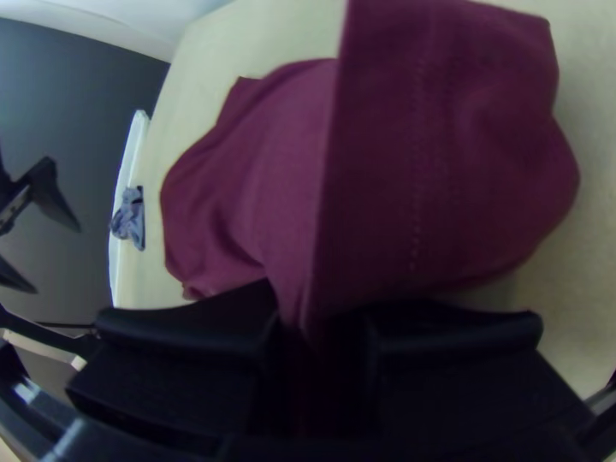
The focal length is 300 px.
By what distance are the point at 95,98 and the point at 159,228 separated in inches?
42.35

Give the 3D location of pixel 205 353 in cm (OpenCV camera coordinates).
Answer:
(-1.6, 1.9, 4.1)

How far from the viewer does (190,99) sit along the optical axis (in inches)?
13.68

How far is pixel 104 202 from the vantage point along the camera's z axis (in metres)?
1.126

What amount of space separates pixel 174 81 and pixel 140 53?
35.27 inches

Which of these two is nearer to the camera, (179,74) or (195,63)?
(195,63)

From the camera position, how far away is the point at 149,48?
34.90 inches

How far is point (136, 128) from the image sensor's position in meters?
0.659

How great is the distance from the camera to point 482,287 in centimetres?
8.8

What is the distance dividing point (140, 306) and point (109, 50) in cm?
115.3

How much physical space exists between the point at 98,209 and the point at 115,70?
0.633 m

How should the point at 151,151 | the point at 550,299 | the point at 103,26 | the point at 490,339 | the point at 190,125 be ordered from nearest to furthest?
the point at 490,339, the point at 550,299, the point at 190,125, the point at 151,151, the point at 103,26

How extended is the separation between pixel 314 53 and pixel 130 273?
23.41 inches

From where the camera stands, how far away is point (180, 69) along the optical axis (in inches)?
16.81

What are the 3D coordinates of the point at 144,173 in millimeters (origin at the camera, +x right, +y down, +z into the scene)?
(-328, -106, 513)

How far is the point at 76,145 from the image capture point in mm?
954

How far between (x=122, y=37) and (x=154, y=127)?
71.3 cm

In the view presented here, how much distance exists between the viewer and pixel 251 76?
225 mm

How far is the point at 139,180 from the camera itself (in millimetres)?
541

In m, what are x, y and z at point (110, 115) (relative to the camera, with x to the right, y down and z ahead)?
(-0.894, -0.480, 1.024)

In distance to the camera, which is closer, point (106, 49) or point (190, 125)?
point (190, 125)

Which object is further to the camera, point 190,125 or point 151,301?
point 151,301

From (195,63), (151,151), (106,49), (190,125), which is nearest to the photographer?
(190,125)
